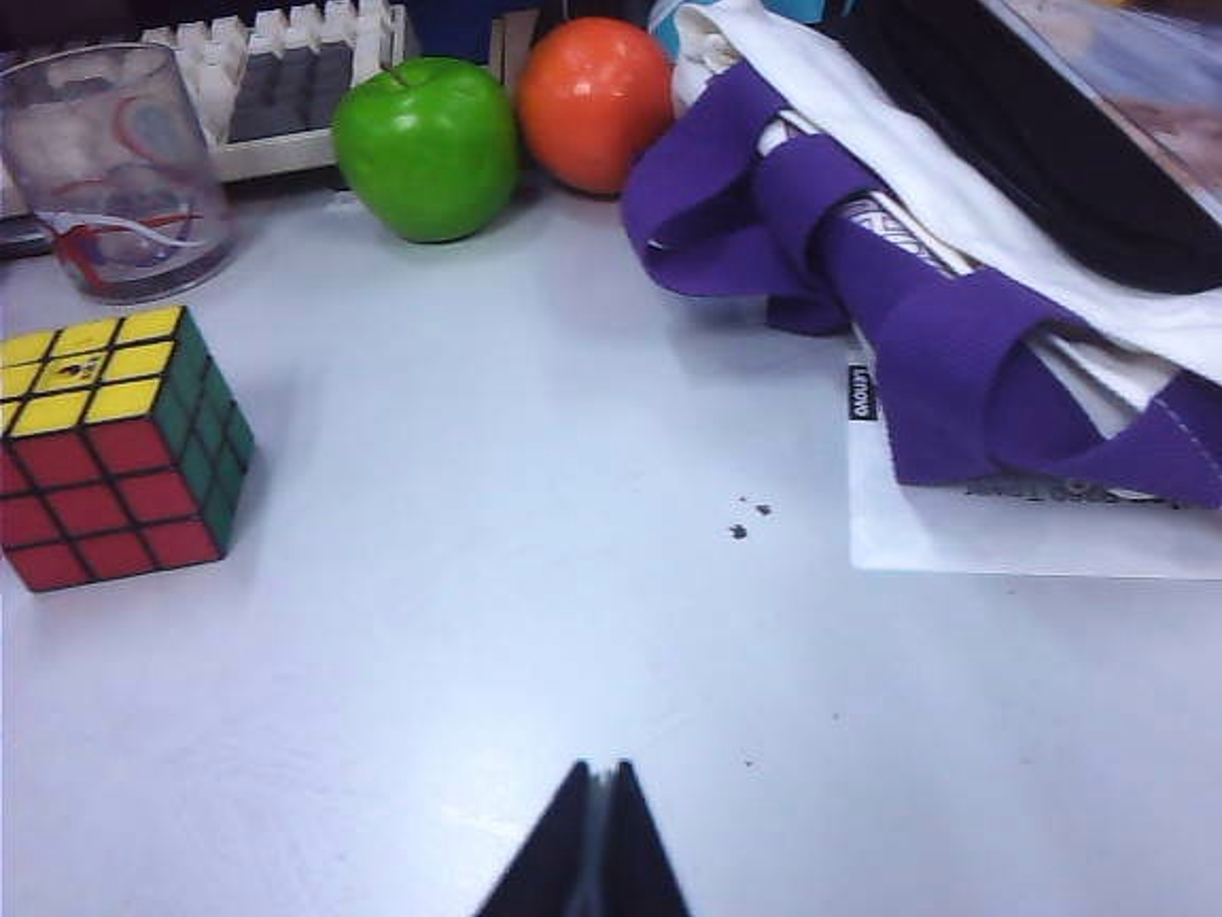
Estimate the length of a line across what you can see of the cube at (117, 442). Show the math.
True size ≈ 7.8 cm
Opposite edges: (96, 321), (141, 572)
Size in pixels = √((141 - 96)² + (572 - 321)²) = 255 px
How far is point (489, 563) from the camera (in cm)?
28.8
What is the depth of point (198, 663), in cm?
26.8
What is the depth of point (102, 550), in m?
0.286
